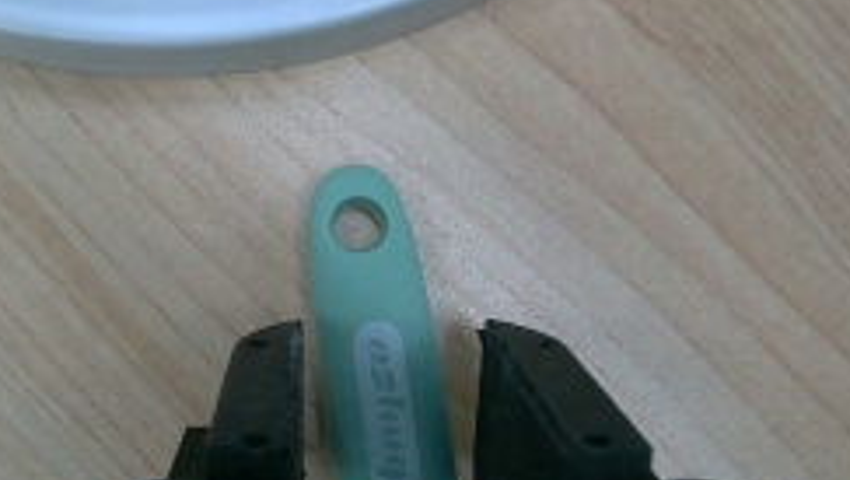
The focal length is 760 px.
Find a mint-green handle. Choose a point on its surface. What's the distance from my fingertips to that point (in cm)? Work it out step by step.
Where the fingertips would meet: pixel (387, 380), depth: about 11.2 cm
Mint-green handle: pixel (372, 313), depth: about 11.0 cm
Forward = object depth - fingertip depth = 11.0 - 11.2 = -0.2 cm
Right of the fingertips: about -0.2 cm
Down from the fingertips: about -1.0 cm
Distance = sqrt(forward^2 + right^2 + down^2) = sqrt((-0.2)^2 + (-0.2)^2 + (-1.0)^2) = 1.0 cm
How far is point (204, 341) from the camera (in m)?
0.115
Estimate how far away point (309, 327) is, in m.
0.116
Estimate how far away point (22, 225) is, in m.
0.114
